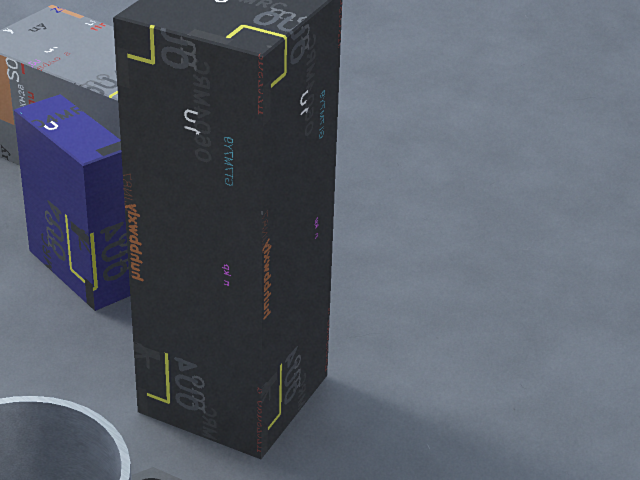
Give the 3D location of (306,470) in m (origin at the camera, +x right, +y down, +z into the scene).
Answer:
(-0.006, 0.102, 0.615)

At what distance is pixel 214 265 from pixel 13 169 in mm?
282

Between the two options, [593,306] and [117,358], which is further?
[593,306]

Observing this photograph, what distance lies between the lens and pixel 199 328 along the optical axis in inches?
23.39

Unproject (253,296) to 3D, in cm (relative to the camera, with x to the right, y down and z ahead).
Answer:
(-2.7, 2.3, 56.9)

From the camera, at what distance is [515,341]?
2.277 ft

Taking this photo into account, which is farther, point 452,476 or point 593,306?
point 593,306

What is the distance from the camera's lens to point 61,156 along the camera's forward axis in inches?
26.37

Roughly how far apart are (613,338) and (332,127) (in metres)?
0.21

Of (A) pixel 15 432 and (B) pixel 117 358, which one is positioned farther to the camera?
(B) pixel 117 358

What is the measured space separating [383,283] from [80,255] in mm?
158

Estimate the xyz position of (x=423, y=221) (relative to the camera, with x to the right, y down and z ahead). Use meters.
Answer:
(0.058, -0.010, 0.780)

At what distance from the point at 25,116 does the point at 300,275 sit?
0.18m

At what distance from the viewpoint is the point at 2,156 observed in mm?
820

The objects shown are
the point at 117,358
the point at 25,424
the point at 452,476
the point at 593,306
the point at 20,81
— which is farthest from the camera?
the point at 20,81

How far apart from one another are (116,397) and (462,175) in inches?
10.65

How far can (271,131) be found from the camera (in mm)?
530

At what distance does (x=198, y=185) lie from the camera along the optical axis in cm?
55.2

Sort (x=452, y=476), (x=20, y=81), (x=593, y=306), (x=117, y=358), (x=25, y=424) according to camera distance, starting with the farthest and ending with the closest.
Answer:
(x=20, y=81) > (x=593, y=306) > (x=117, y=358) > (x=452, y=476) > (x=25, y=424)

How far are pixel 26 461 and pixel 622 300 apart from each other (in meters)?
0.34

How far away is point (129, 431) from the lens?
63.3 centimetres

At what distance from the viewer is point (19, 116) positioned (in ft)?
2.27

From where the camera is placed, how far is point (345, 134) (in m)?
0.86
